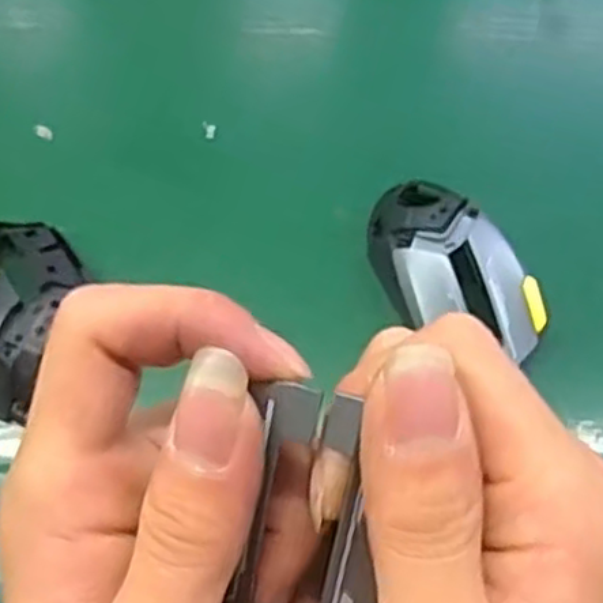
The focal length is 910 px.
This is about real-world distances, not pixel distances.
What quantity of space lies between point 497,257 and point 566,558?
0.983 ft

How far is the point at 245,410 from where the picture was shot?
176 mm

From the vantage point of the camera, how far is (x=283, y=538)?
19.7 centimetres

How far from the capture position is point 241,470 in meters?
0.18

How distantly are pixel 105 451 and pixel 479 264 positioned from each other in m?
0.30

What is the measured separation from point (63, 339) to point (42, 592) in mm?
49

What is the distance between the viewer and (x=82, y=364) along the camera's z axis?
0.588 feet

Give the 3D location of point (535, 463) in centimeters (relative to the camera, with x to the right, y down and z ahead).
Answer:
(4.4, 3.0, 16.9)

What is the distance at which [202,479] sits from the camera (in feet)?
0.57

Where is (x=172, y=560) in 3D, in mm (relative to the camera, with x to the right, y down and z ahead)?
(-25, 49, 175)

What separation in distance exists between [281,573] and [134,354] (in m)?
0.06

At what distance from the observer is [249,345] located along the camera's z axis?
17.8cm

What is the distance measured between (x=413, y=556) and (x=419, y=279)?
292mm

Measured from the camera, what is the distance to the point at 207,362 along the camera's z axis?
177mm

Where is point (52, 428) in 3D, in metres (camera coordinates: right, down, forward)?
(-0.049, 0.025, 0.180)

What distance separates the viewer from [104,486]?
0.18m

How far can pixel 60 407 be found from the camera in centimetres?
17.9

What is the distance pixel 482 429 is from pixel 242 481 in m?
0.05
